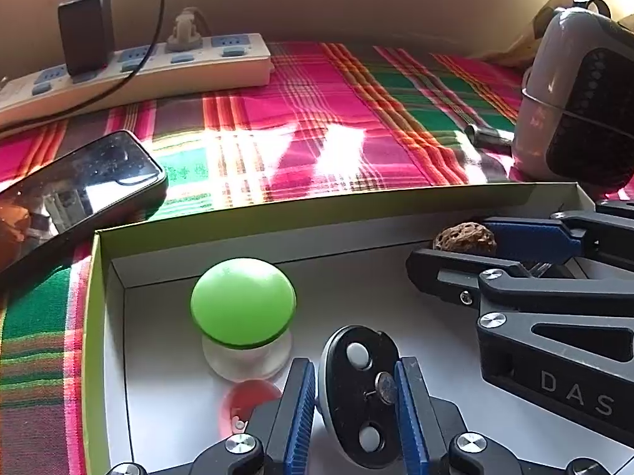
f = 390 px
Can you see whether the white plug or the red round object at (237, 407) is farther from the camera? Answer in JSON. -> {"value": "white plug"}
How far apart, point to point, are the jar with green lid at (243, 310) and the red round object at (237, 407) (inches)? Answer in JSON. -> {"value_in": 1.2}
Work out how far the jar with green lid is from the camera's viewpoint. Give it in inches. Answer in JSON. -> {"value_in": 4.5}
